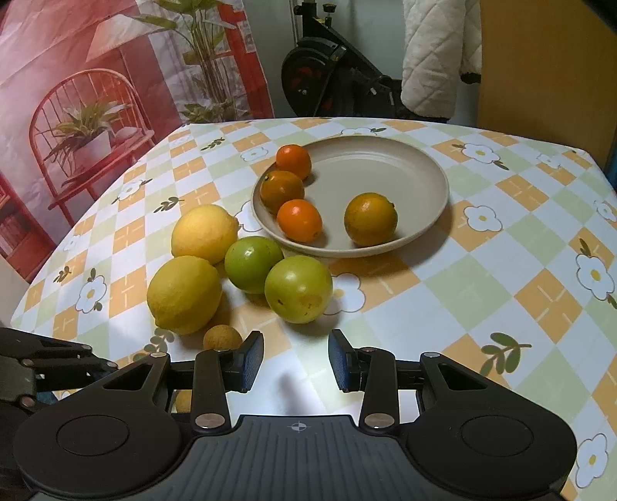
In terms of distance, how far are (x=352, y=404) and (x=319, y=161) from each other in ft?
0.903

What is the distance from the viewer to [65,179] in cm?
70.3

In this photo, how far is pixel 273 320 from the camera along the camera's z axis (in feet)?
0.720

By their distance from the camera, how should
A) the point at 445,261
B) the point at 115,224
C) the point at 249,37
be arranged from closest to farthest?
the point at 445,261
the point at 115,224
the point at 249,37

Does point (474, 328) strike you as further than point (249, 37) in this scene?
No

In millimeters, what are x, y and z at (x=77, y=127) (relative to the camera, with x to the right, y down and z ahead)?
(-711, -462, 648)

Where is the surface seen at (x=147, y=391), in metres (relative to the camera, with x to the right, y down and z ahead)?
(-0.039, 0.032, 0.063)

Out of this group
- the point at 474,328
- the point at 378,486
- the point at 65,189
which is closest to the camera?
the point at 378,486

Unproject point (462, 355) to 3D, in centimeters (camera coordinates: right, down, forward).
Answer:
(11.3, 5.8, 16.6)

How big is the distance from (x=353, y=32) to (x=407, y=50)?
724mm

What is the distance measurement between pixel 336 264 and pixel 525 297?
0.542 ft

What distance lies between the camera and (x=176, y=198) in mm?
372

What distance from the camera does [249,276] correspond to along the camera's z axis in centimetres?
21.2

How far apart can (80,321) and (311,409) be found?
0.916 feet

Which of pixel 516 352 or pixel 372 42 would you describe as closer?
pixel 516 352

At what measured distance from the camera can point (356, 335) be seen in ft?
0.645

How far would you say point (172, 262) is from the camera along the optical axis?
0.681 ft

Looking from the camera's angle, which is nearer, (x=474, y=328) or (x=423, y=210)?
(x=474, y=328)

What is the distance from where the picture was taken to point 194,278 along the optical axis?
0.655 feet

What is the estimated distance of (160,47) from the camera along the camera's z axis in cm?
67.5

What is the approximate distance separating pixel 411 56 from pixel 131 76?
864mm

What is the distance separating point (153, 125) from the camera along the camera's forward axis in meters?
0.841

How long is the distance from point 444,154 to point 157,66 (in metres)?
0.949
